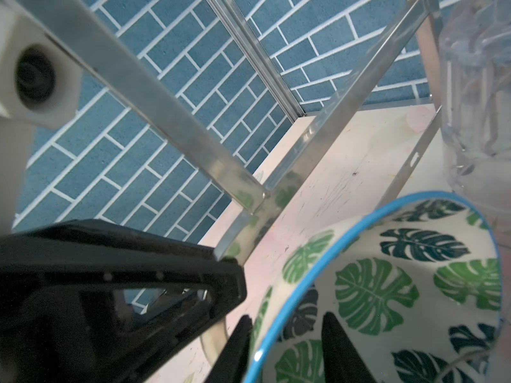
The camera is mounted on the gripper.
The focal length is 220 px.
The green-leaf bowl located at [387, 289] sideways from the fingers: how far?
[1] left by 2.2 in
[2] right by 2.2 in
2

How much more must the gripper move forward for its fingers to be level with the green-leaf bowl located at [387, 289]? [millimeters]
19 mm.

